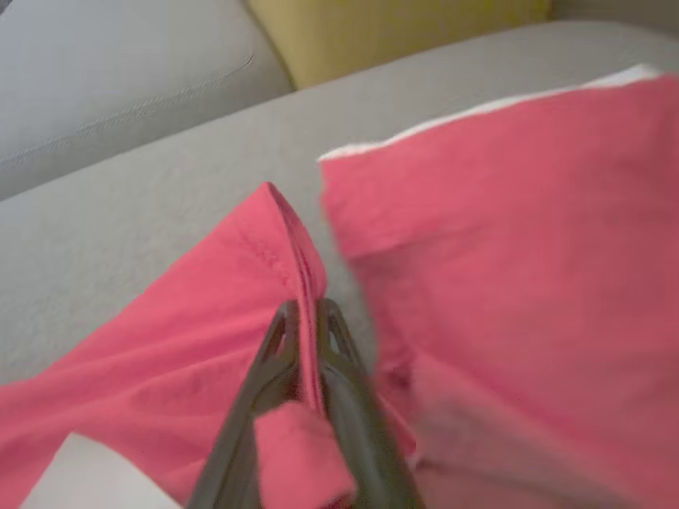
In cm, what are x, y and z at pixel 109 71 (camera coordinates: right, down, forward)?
(-28.0, -22.5, 41.0)

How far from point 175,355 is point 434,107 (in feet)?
0.710

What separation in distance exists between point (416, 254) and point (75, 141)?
1.435 ft

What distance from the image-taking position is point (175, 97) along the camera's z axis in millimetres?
403

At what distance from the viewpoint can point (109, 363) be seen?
4.66 inches

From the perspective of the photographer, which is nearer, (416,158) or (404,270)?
(404,270)

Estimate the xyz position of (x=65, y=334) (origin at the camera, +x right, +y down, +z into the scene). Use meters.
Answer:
(-0.130, 0.037, 0.149)

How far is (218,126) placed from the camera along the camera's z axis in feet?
0.858

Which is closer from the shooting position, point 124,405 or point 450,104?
point 124,405

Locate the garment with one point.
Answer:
(288, 241)

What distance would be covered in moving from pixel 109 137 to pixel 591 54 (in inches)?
18.58

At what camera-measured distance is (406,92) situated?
260 mm

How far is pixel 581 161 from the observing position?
0.155 m

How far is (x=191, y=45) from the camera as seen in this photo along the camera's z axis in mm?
433

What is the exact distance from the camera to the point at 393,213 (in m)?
0.158

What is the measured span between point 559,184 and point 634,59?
0.686 feet

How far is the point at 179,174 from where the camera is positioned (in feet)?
0.732

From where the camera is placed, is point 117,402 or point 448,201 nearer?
point 117,402
